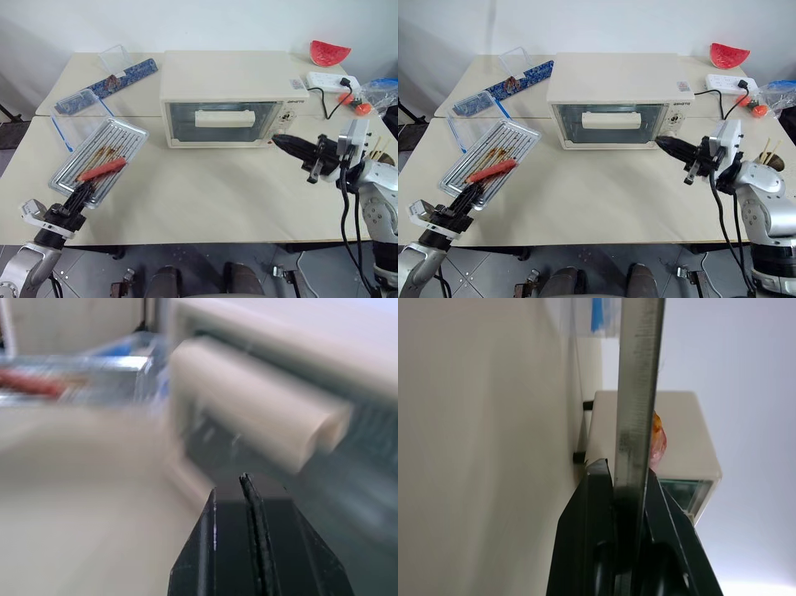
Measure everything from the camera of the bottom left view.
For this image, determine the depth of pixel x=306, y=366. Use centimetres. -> 20.4 cm
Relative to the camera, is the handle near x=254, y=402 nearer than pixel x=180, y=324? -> yes
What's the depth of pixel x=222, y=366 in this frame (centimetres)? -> 23.9 cm
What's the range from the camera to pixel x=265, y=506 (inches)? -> 2.8 in
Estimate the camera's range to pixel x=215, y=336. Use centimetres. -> 27.4 cm
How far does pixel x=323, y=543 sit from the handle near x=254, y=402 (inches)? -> 5.5 in
